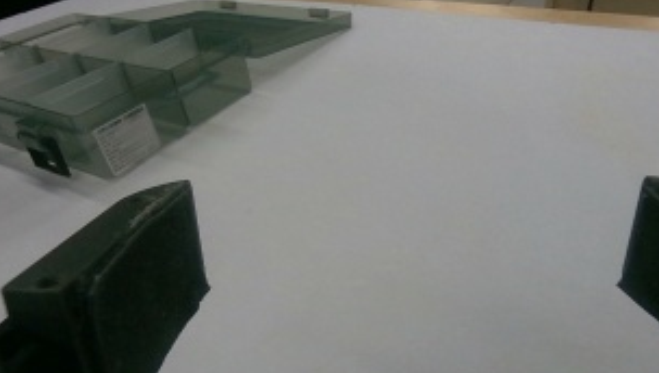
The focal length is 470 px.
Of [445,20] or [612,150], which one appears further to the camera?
[445,20]

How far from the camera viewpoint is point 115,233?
7.4cm

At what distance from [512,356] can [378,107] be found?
0.649 feet

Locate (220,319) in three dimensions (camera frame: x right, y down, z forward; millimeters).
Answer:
(-42, 52, 187)

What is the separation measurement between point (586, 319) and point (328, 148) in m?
0.168

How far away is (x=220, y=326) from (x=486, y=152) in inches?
6.35

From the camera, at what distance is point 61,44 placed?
1.260ft

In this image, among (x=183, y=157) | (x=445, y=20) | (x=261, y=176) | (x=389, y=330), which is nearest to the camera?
(x=389, y=330)

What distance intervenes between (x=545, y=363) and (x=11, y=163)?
1.069 ft

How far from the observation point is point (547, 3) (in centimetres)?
145.4

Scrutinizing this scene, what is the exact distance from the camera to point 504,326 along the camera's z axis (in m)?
0.162

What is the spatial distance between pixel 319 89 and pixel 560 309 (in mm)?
234

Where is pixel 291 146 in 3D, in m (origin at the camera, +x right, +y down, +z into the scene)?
(-0.022, -0.024, 0.288)

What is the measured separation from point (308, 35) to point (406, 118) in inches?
6.65

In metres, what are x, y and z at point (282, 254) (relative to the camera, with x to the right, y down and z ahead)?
(-0.020, 0.031, 0.212)

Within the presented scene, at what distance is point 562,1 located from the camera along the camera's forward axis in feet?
4.608

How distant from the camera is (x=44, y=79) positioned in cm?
33.0

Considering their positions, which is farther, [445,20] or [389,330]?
[445,20]

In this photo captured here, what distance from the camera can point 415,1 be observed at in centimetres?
55.4

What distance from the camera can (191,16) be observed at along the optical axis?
0.521 metres

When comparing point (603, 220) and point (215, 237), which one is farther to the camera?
point (215, 237)

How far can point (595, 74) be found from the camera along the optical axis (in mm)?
305

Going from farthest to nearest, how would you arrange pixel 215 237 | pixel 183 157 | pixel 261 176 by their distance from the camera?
1. pixel 183 157
2. pixel 261 176
3. pixel 215 237
